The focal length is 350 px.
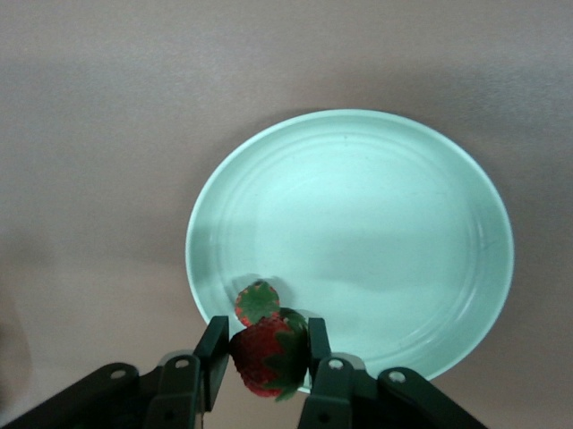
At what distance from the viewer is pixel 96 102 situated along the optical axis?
8.75 inches

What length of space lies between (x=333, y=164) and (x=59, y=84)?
182 mm

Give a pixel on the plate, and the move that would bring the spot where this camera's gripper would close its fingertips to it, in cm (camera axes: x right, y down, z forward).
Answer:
[376, 223], offset (6.6, -5.9, 5.9)

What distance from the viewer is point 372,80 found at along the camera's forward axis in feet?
0.654

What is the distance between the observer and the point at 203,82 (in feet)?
0.690

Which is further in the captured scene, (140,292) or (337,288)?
(140,292)

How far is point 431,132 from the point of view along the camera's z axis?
0.587ft

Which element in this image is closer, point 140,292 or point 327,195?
point 327,195

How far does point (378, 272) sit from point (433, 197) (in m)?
0.062

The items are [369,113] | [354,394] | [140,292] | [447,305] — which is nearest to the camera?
[354,394]

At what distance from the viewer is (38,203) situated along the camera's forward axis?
0.253 metres

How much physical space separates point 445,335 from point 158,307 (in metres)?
0.213

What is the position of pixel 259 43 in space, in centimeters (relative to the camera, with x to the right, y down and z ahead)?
(-1.7, -10.1, 19.9)

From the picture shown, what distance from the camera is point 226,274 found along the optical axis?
0.243 metres

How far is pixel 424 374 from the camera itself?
0.770ft

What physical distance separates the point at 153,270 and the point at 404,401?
214mm

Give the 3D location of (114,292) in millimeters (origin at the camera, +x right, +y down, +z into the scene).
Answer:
(-139, 59, 275)

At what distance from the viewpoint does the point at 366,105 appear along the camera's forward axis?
205 mm
